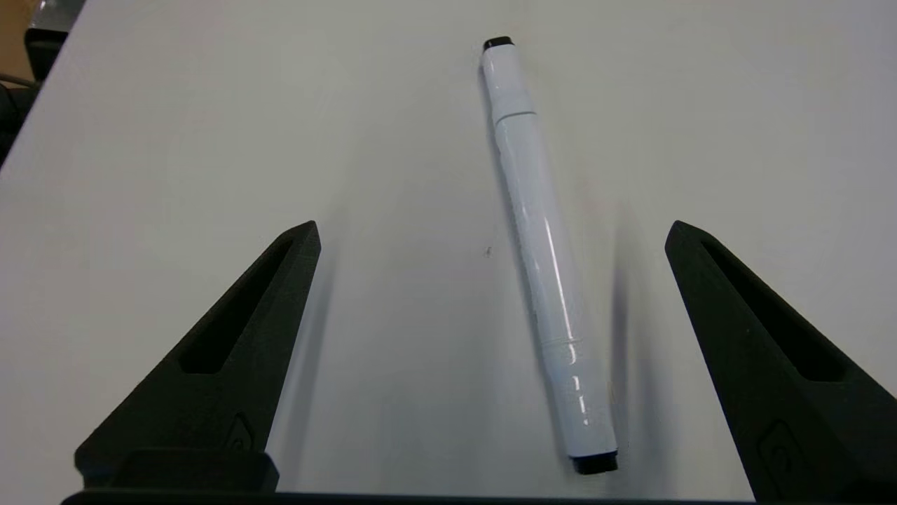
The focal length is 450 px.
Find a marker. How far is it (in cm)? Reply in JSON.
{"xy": [577, 383], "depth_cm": 13.7}
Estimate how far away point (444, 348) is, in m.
0.149
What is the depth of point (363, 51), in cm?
19.2
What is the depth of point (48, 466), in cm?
13.4
